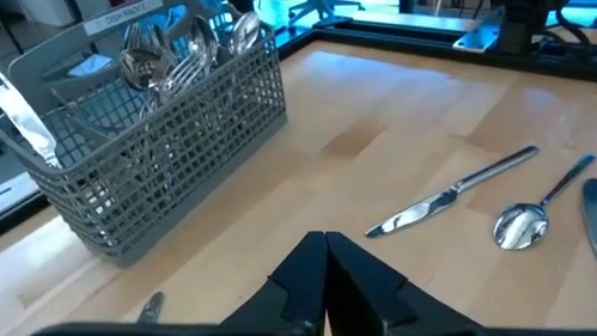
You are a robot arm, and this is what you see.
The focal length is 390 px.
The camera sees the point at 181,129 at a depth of 405 mm.
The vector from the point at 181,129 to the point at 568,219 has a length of 385 mm.
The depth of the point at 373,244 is 372 mm.
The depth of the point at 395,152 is 478 mm.
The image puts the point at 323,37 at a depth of 789 mm.
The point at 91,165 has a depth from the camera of 326 mm.
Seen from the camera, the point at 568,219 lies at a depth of 367 mm.
